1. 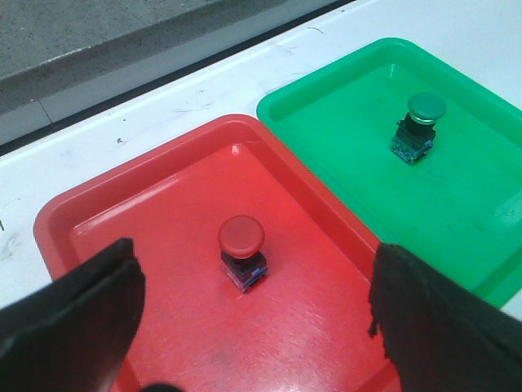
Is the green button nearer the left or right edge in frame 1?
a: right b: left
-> a
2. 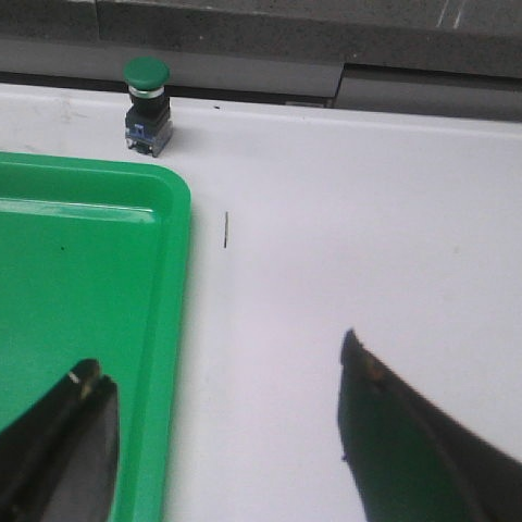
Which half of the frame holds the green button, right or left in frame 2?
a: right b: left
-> b
